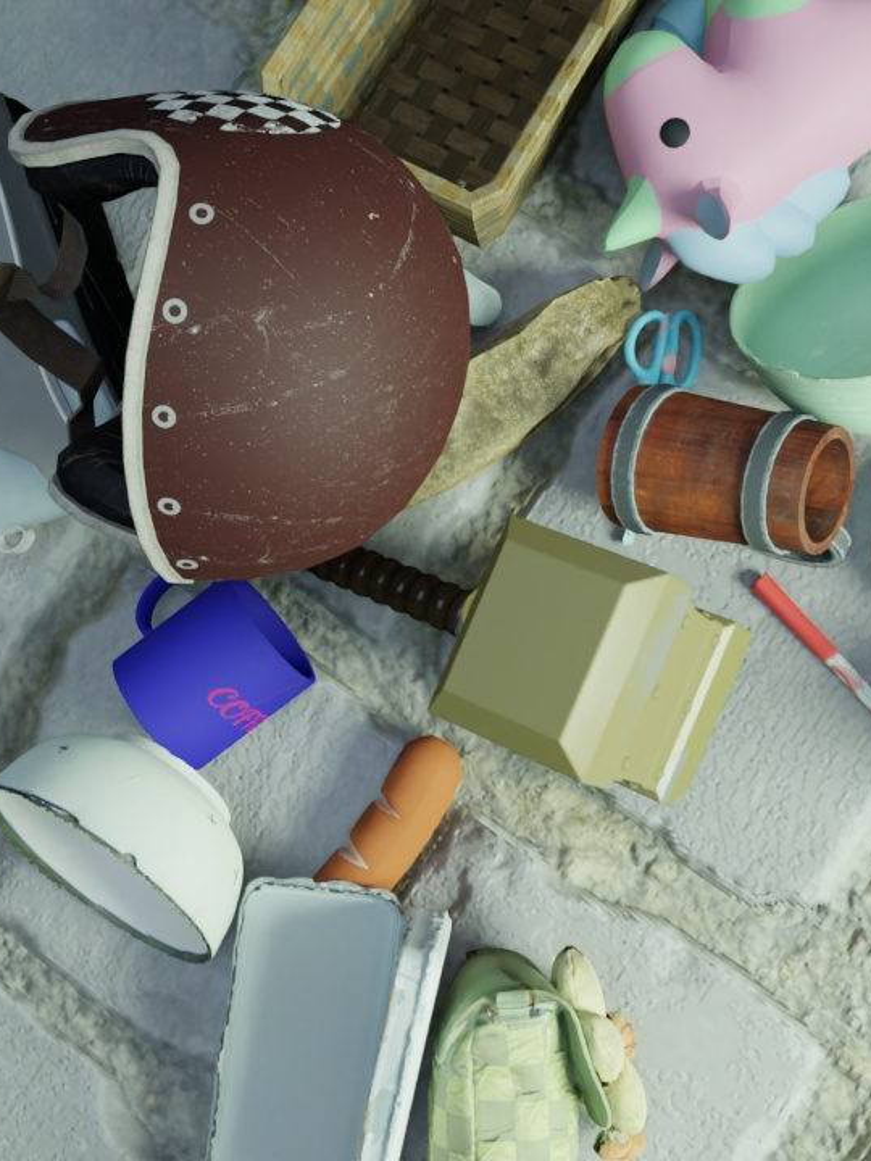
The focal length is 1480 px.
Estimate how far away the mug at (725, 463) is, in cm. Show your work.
Edges: (599, 450), (852, 494)
Actual span parallel to the image plane: about 13.7 cm
Span in pixels = sqrt((852 - 599)^2 + (494 - 450)^2) = 257 px
Distance from the camera = focal length * actual span / span in pixels = 1480 * 13.7 / 257 = 78.9 cm
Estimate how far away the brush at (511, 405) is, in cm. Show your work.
Edges: (410, 504), (641, 299)
Actual span parallel to the image plane: about 17.4 cm
Span in pixels = sqrt((641 - 410)^2 + (504 - 299)^2) = 309 px
Distance from the camera = focal length * actual span / span in pixels = 1480 * 17.4 / 309 = 83.3 cm
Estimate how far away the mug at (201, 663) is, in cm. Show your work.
Edges: (145, 587), (253, 731)
Actual span parallel to the image plane: about 10.2 cm
Span in pixels = sqrt((253 - 145)^2 + (731 - 587)^2) = 180 px
Distance from the camera = focal length * actual span / span in pixels = 1480 * 10.2 / 180 = 83.9 cm
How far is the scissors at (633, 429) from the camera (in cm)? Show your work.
Edges: (653, 309), (627, 541)
Actual span parallel to the image plane: about 13.1 cm
Span in pixels = sqrt((653 - 627)^2 + (541 - 309)^2) = 233 px
Distance from the camera = focal length * actual span / span in pixels = 1480 * 13.1 / 233 = 83.2 cm
